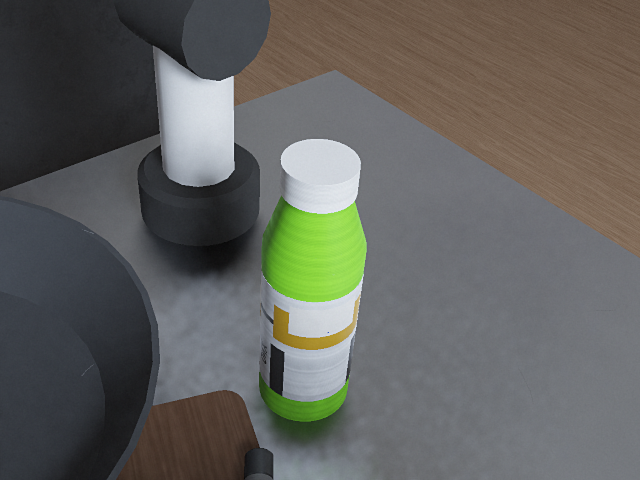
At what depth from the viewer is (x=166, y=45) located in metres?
0.370

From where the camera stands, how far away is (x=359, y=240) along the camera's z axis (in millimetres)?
307

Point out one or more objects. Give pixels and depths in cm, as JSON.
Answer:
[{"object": "bottle", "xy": [311, 281], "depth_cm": 30.2}]

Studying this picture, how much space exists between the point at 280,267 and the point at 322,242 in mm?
21

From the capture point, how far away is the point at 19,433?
0.339 m

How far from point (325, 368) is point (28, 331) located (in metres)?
0.153

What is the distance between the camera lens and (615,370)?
1.300 feet

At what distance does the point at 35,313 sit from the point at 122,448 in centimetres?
12.5

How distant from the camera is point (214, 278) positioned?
42.8 cm

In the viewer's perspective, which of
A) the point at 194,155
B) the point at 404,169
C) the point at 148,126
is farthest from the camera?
the point at 148,126

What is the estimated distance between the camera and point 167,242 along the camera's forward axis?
44.8cm

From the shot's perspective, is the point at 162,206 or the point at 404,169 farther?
the point at 404,169

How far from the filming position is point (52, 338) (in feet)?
1.249

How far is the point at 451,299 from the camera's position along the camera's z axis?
16.84 inches

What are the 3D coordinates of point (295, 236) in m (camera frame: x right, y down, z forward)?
(-0.009, -0.001, 0.296)

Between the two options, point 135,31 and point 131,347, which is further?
point 135,31

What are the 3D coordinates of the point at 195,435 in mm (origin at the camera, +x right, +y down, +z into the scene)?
(-56, 88, 349)

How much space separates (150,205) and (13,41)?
15.54 inches
